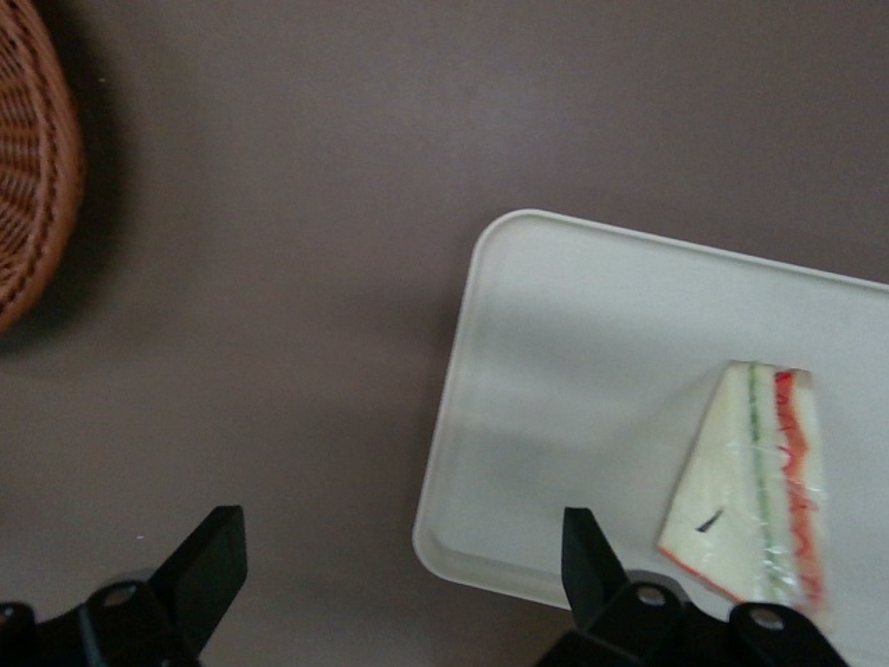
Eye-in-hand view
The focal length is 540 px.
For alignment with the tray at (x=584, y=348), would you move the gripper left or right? I'm going with right.
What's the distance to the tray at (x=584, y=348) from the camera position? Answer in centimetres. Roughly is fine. 35 cm or so.
